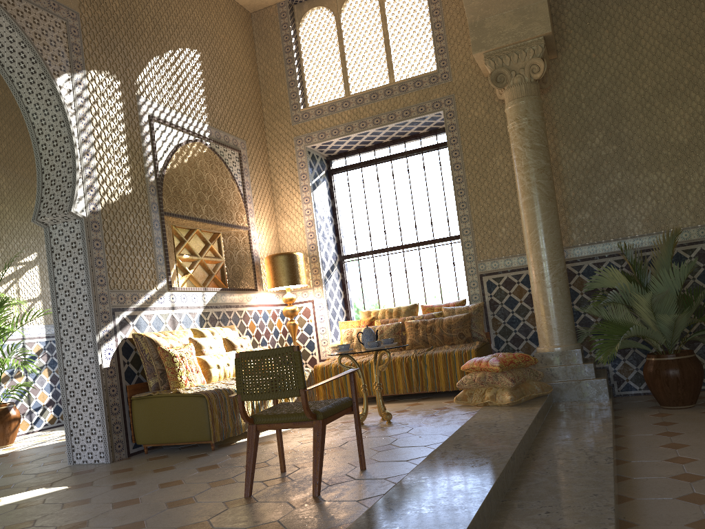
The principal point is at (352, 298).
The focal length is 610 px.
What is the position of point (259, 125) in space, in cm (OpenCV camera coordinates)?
(-186, -349, 1227)

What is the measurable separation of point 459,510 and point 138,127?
289 inches

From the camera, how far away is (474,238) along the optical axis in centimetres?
1080

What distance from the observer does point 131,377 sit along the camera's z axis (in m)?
8.12

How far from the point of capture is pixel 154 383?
8.07 m

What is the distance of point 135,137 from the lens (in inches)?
348

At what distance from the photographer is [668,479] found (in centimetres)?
532

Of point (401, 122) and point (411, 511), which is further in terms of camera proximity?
point (401, 122)

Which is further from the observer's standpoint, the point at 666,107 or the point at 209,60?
the point at 209,60

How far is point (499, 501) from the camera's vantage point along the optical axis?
4639 mm

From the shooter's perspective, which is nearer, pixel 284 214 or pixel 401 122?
pixel 401 122

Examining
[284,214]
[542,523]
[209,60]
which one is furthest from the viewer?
[284,214]

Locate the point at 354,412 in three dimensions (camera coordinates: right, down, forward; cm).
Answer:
(2, 104, 554)

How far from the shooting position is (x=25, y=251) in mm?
12772

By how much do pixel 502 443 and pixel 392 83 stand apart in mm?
7695

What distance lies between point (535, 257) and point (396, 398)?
130 inches

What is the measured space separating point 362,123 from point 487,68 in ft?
9.02

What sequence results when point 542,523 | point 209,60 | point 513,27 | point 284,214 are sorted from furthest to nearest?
point 284,214
point 209,60
point 513,27
point 542,523

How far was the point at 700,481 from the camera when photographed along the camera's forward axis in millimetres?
5147

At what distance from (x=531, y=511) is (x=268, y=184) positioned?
9262 mm

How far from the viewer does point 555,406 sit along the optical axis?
28.4 ft

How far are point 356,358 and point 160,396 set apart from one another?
3.82 m

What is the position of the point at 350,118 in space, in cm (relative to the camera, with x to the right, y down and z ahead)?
(-5, -345, 1172)
